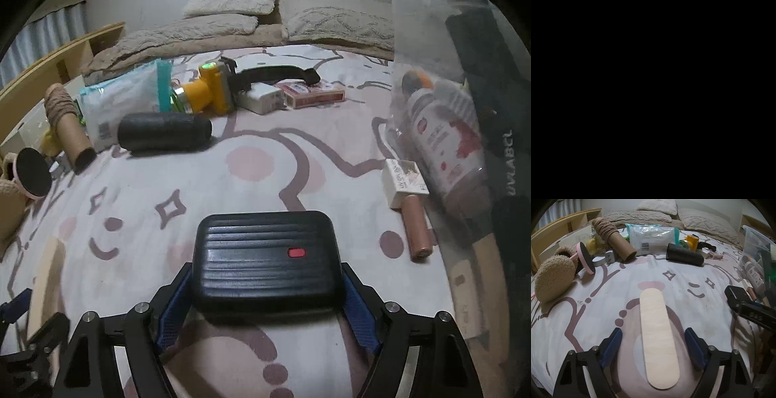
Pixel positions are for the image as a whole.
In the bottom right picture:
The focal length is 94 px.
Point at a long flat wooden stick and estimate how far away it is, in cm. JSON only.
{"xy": [657, 336], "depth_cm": 10.4}
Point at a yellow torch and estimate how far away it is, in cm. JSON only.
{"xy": [692, 242], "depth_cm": 24.0}
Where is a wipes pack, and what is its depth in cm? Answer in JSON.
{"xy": [652, 239], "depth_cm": 21.8}
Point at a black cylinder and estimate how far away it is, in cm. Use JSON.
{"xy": [684, 256], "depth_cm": 20.9}
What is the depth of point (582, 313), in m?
0.13
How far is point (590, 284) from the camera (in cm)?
17.2
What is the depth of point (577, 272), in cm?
20.6
